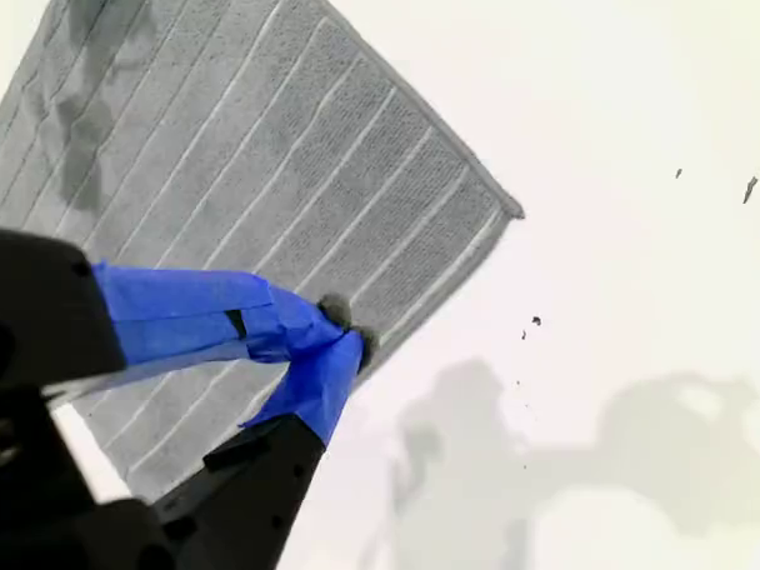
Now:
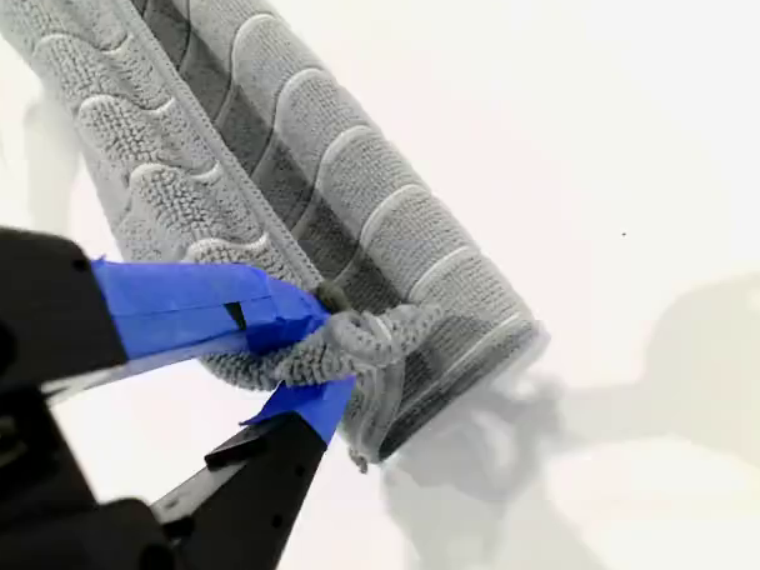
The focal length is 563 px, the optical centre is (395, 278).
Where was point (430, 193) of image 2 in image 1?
hidden
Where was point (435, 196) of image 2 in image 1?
hidden
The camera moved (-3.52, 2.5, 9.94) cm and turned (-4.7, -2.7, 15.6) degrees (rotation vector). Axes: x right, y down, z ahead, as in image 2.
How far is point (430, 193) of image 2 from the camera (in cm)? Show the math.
In image 1: hidden, so can't triangulate
Depth by eye ≈ 16.9 cm
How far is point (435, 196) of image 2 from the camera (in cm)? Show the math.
In image 1: hidden, so can't triangulate
Depth by eye ≈ 17.0 cm
